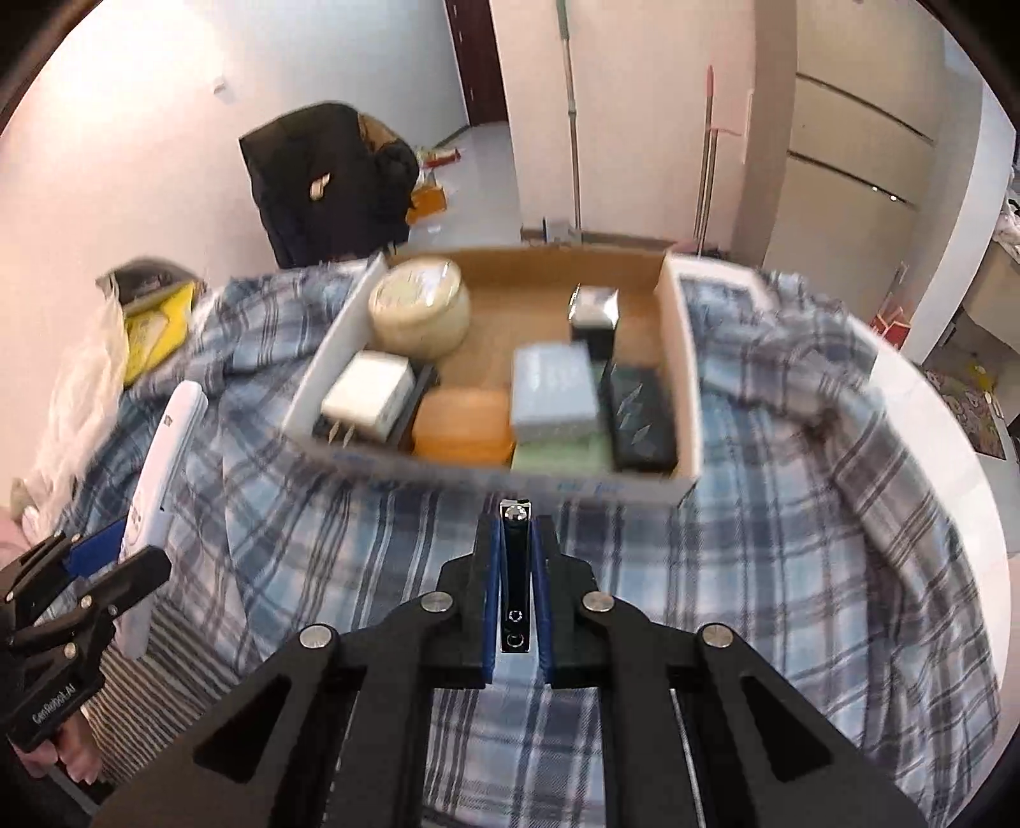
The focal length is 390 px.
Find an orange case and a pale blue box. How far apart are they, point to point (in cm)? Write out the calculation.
Orange case: pixel (461, 424), depth ≈ 22.7 cm
Pale blue box: pixel (554, 389), depth ≈ 22.0 cm
Gap across the image ≈ 5.6 cm
Depth gap = 22.7 - 22.0 = 0.7 cm
Total distance = √(gap across the image² + depth gap²) = √(5.6² + 0.7²) = 5.6 cm
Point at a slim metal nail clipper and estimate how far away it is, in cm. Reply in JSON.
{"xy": [516, 573], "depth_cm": 11.6}
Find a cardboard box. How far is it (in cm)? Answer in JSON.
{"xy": [678, 356], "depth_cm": 22.3}
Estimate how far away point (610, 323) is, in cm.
22.8
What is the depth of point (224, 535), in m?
0.217
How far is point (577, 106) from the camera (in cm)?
107.9
